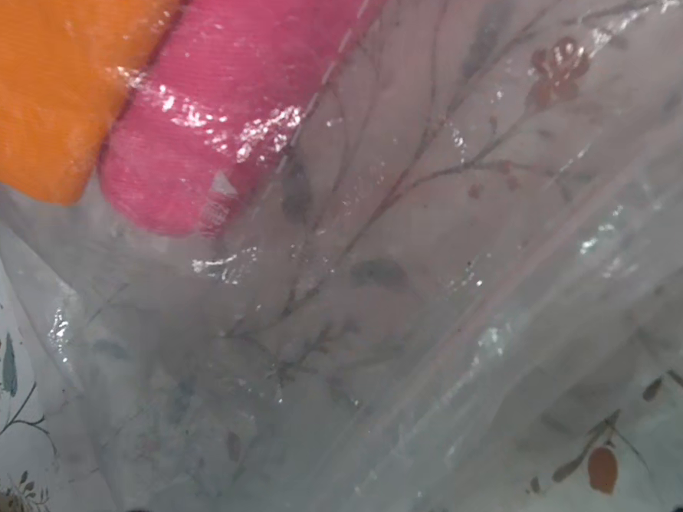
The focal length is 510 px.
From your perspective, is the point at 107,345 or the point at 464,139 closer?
the point at 464,139

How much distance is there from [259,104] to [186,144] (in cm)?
2.2

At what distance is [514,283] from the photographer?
129 mm

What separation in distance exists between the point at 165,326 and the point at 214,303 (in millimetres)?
32

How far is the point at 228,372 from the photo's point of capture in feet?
0.652

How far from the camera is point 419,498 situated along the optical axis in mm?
153

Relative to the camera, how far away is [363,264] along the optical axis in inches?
6.18

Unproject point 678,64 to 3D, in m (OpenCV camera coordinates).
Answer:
(0.073, -0.039, 0.102)

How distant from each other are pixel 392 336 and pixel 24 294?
0.222 m

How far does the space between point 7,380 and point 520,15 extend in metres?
0.315

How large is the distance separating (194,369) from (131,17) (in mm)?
128

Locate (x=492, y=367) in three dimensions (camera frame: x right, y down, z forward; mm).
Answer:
(41, 28, 135)

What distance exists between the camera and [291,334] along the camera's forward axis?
0.583 feet

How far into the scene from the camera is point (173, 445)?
0.223m

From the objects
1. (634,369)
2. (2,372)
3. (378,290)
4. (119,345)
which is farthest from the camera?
(2,372)

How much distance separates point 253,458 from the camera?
194 mm

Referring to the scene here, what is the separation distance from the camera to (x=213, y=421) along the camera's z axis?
0.677 feet

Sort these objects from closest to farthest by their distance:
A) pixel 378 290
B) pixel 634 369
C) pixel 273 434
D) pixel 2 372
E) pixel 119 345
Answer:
pixel 634 369 → pixel 378 290 → pixel 273 434 → pixel 119 345 → pixel 2 372

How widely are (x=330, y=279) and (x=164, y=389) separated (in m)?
0.100

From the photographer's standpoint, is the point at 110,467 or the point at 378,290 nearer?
the point at 378,290

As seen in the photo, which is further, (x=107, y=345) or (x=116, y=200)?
(x=107, y=345)

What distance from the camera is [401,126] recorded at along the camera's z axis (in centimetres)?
14.5

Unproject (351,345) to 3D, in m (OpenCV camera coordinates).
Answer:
(0.004, 0.026, 0.163)
